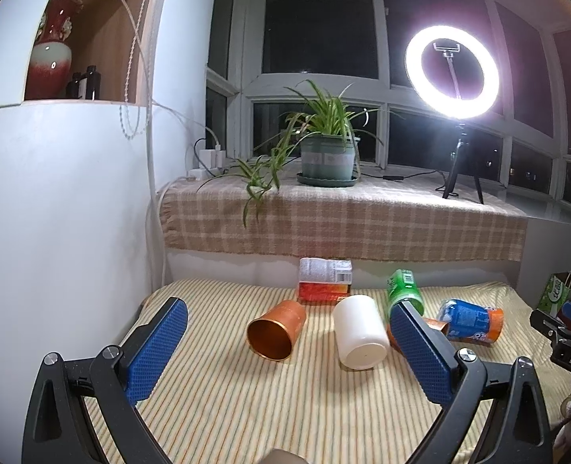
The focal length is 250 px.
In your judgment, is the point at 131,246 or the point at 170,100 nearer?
the point at 131,246

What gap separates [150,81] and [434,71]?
2.149 ft

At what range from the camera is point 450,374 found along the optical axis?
0.183 ft

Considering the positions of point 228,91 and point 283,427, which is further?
point 228,91

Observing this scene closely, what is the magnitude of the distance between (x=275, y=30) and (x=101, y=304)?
1.303 metres

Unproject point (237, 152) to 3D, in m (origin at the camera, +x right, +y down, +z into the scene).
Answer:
(-0.230, -0.379, 1.111)

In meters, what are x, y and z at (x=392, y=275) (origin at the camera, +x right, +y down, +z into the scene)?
(0.212, 0.086, 0.447)

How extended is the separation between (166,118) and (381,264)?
1.922ft

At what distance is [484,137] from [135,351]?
5.381ft

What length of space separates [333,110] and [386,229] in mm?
278

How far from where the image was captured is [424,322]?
82 mm

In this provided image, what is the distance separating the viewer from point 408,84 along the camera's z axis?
0.952m

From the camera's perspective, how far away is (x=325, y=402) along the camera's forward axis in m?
0.244

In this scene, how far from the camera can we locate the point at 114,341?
13.58 inches

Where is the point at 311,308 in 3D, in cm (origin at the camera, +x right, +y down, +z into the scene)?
(4.8, 13.9, 42.9)

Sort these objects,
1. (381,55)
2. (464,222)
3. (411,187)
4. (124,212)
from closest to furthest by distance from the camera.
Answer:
1. (124,212)
2. (464,222)
3. (411,187)
4. (381,55)

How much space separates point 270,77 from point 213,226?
88.4 centimetres

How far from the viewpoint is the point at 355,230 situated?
46.5 cm

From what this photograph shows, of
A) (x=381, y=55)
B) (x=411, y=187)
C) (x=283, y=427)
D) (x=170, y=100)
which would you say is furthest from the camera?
(x=381, y=55)

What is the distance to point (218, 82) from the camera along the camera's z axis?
2.544 feet

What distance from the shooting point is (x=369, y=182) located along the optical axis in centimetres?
60.7

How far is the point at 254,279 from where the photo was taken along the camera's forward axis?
0.527m
